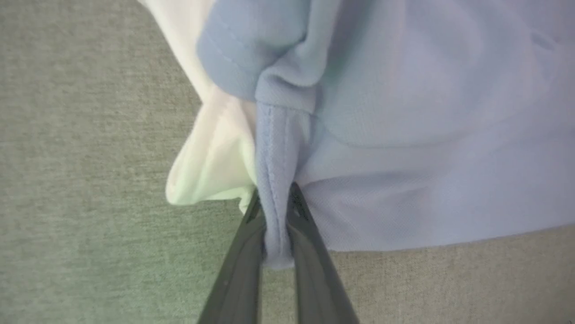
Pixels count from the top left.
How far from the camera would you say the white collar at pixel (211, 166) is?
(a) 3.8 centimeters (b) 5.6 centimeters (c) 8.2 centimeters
c
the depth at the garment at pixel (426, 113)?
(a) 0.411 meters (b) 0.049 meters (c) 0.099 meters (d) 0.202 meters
c
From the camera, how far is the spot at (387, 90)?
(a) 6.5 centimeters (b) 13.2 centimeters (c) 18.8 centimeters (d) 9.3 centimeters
d
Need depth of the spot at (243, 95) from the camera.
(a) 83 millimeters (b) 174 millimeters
a
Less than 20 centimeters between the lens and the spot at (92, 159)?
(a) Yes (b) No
a
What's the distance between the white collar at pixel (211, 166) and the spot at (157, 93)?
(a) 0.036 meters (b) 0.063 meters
a
